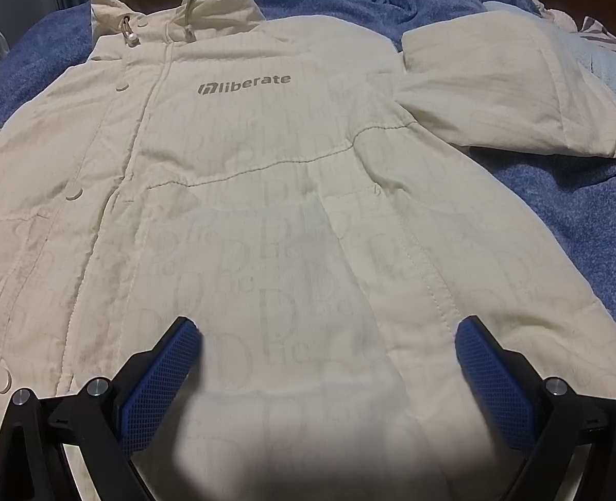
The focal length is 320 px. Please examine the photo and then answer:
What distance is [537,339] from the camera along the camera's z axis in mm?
98

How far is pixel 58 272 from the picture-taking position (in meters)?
0.144

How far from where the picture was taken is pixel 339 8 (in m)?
0.394

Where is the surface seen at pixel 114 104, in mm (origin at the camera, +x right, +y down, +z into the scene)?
(-196, -140, 249)

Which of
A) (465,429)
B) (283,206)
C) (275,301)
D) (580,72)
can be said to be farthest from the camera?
(580,72)

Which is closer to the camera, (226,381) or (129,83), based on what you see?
(226,381)

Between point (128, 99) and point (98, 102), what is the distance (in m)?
0.048

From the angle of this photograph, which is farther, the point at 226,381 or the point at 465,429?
the point at 226,381

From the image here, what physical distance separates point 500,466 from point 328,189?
16.4cm

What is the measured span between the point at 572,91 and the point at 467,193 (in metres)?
0.180

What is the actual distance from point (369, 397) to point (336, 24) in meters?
0.377

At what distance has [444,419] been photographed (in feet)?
0.298

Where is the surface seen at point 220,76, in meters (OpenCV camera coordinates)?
(-0.083, -0.158, 0.254)

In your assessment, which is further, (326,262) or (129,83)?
(129,83)

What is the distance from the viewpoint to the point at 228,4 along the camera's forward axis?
289 millimetres

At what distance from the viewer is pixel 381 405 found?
0.097 meters

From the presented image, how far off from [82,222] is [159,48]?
0.246 metres

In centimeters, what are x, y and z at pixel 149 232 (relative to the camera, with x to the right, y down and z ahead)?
(-8.9, -0.9, 16.2)

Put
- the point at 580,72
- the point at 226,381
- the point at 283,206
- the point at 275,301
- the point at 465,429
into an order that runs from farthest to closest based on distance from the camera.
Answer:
the point at 580,72 > the point at 283,206 > the point at 275,301 > the point at 226,381 > the point at 465,429

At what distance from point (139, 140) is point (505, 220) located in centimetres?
25.5

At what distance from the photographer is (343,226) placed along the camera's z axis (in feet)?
0.524

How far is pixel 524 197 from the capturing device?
6.79 inches

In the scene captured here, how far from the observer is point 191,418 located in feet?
0.321
